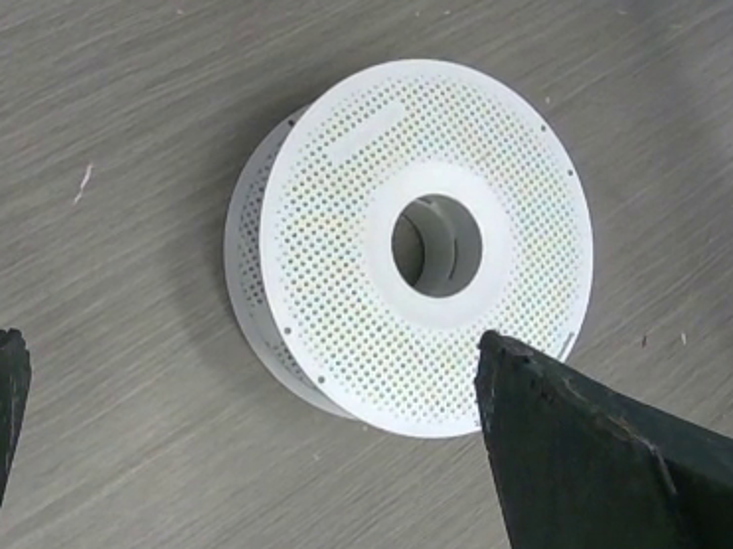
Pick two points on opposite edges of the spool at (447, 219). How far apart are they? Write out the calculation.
Real size ≈ 20.6 cm
Edge pixels: (267, 368), (552, 133)
Size in pixels = √((552 - 267)² + (368 - 133)²) = 369 px
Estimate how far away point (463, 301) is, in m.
0.410
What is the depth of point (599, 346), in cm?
51.6
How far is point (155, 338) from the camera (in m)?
0.422
